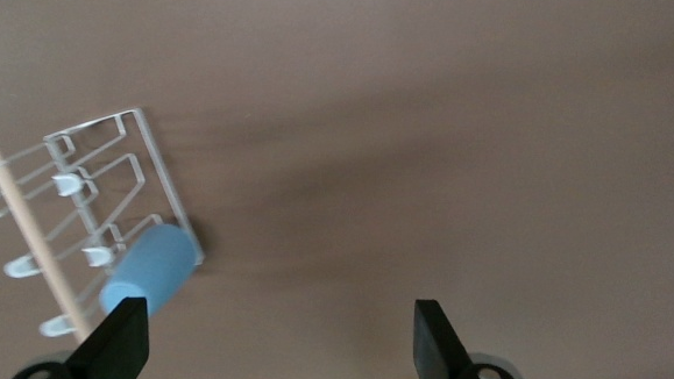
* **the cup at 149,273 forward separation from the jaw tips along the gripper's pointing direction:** 324 mm
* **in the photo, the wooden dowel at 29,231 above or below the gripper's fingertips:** above
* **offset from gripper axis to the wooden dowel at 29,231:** left 265 mm, down 54 mm
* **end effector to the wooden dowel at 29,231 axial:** 266 mm
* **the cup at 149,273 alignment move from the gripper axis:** left 170 mm, down 119 mm
